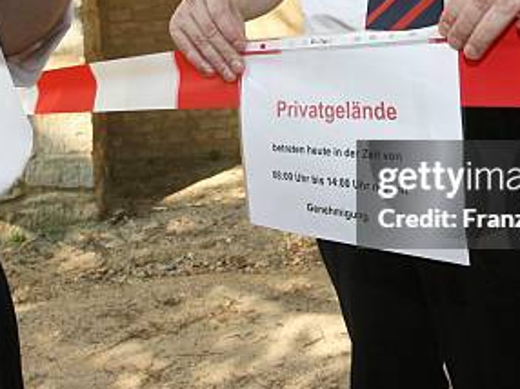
Question: How far does the point at 480,191 lie from the point of view of this shot?
Answer: 42.6 inches

Question: In this picture, how far from the camera is the white paper sign near 333,124?
Answer: 43.2 inches

Question: Estimate depth: the point at 415,139.
Answer: 41.2 inches

Question: What is the distance between the camera and the point at 490,139?
Answer: 43.1 inches

Question: Range to the point at 473,204?
Answer: 42.7 inches

Question: Estimate, in the real 3D scene, the distance from the point at 473,204 to the white paper sign near 333,124.
Answer: 7.0 inches

Question: Judging from the image, how far is the point at 415,139 from the point at 480,191?
Answer: 4.1 inches

